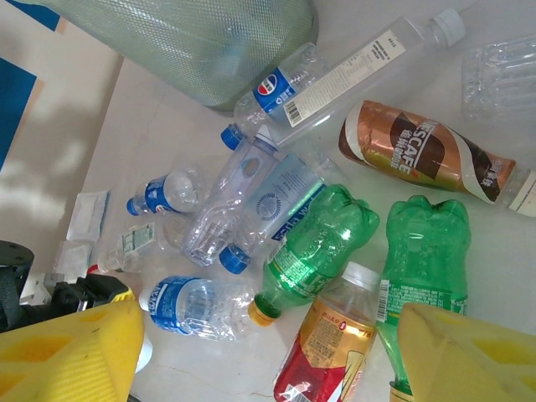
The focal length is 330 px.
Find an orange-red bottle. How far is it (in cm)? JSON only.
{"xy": [331, 344], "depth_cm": 25.5}
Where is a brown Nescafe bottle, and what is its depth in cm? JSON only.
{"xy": [418, 154], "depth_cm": 26.3}
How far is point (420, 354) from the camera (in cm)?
8.2
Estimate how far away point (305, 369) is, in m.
0.26
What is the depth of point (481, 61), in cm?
25.8
